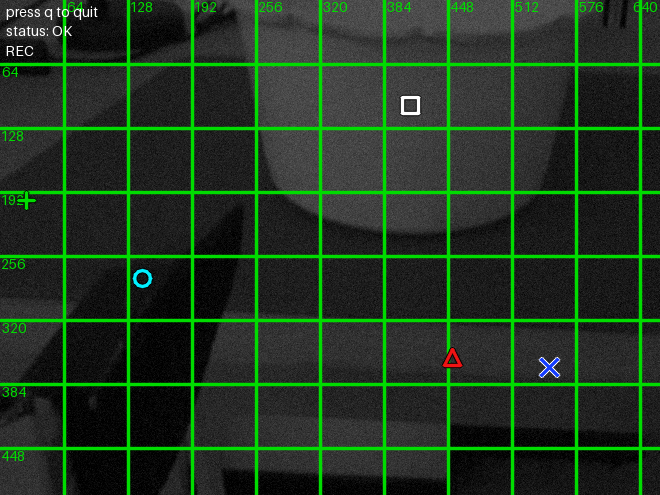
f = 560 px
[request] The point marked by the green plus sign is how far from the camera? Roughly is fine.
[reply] approx. 380 mm
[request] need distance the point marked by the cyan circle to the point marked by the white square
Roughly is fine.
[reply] approx. 205 mm
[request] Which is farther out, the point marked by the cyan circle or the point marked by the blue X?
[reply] the point marked by the blue X
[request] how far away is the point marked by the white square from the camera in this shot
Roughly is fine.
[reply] approx. 283 mm
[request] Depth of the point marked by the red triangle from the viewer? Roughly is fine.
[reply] approx. 252 mm
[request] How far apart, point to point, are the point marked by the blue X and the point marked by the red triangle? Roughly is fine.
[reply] approx. 45 mm
